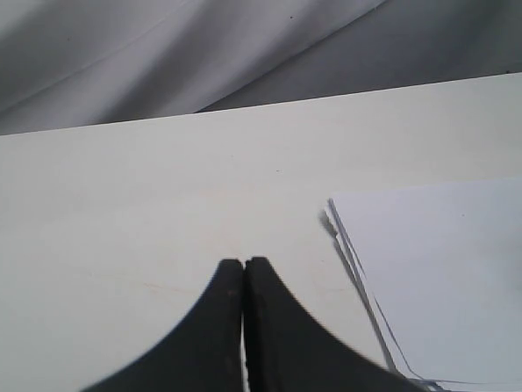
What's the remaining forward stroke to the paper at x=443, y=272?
Approx. 20.7cm.
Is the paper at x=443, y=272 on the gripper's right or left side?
Right.
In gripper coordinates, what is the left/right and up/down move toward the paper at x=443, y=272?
16.3cm to the right, then 11.3cm down.
